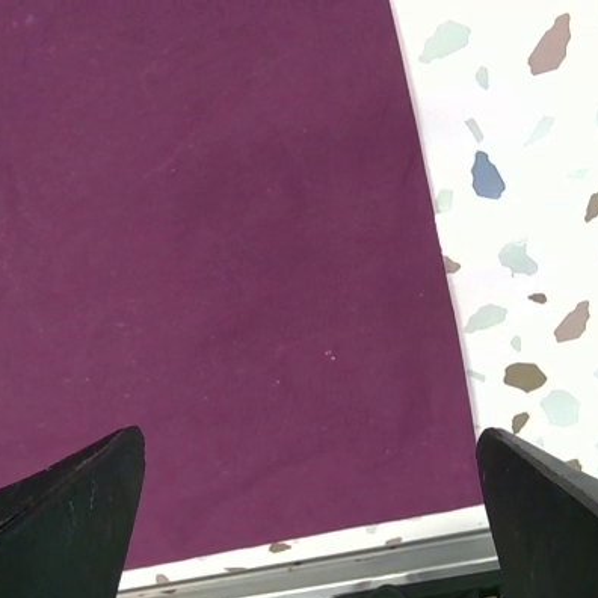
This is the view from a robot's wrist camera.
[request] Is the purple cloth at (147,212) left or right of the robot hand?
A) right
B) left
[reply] B)
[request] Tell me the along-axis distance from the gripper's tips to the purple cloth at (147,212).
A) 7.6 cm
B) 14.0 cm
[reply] B)
